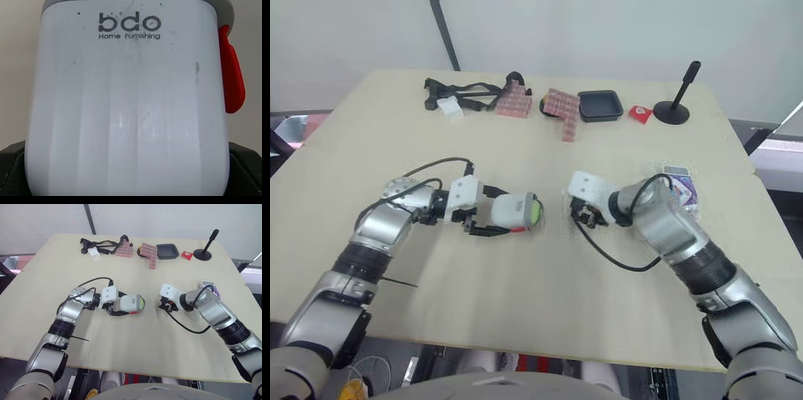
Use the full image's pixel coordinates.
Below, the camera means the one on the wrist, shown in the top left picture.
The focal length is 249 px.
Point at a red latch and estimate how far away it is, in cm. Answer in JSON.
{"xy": [231, 71], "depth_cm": 8.2}
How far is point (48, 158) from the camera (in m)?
0.067
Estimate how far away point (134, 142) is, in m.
0.066
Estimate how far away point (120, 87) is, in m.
0.070
